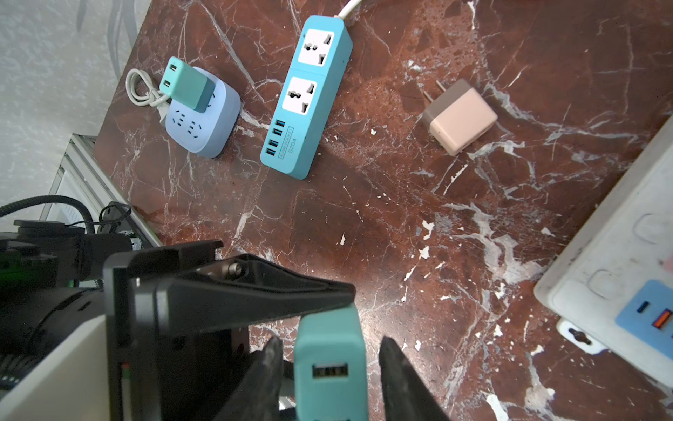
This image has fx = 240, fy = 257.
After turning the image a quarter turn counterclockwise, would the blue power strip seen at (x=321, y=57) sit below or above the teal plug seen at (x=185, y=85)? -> above
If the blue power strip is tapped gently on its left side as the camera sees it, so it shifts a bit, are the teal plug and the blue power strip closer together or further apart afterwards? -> further apart
